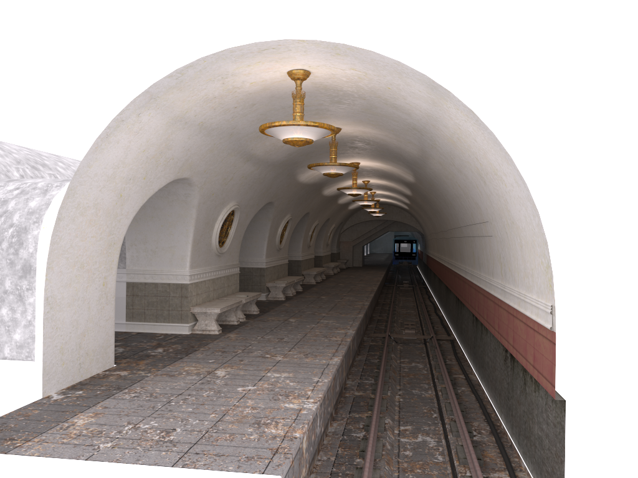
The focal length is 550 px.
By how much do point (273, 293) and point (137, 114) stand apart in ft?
35.0

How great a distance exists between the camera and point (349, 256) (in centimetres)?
3646

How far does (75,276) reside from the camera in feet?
22.7

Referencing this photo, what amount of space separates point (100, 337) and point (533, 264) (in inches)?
224

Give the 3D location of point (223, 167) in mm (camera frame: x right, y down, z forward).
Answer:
(-1755, -1318, 10205)

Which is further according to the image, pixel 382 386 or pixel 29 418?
pixel 382 386

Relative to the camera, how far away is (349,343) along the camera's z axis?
10.1m

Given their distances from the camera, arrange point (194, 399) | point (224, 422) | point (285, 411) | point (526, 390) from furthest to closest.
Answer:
1. point (526, 390)
2. point (194, 399)
3. point (285, 411)
4. point (224, 422)

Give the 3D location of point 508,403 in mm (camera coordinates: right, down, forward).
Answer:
(2882, 2494, 8394)

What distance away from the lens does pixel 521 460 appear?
23.6ft

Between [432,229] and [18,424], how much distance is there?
20.4 meters

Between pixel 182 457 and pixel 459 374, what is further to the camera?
pixel 459 374

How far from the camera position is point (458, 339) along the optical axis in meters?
15.9

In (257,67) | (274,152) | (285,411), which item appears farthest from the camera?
(274,152)

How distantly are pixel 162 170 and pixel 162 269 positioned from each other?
10.1 feet

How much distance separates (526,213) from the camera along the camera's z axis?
6077mm

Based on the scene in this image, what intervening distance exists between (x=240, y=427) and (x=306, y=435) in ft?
2.14

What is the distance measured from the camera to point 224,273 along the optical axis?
12.8m

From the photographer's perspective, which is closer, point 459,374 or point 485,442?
point 485,442

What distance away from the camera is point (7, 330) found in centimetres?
824

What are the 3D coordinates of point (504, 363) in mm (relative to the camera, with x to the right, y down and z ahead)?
(2940, 1965, 8733)

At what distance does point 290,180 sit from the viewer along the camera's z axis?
14.9 meters

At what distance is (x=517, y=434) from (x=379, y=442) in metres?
1.95
